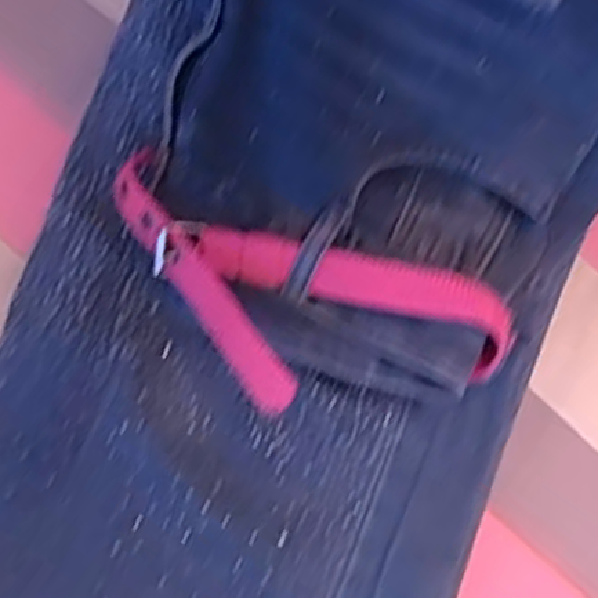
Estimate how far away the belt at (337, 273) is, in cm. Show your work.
Edge pixels: (114, 197), (506, 354)
Real size ~ 23.4 cm
Size in the image = sqrt((506 - 114)**2 + (354 - 197)**2) = 422 px
Focal length ~ 920 px
Distance from the camera = focal length * real size / size in the image = 920 * 23.4 / 422 = 51.0 cm
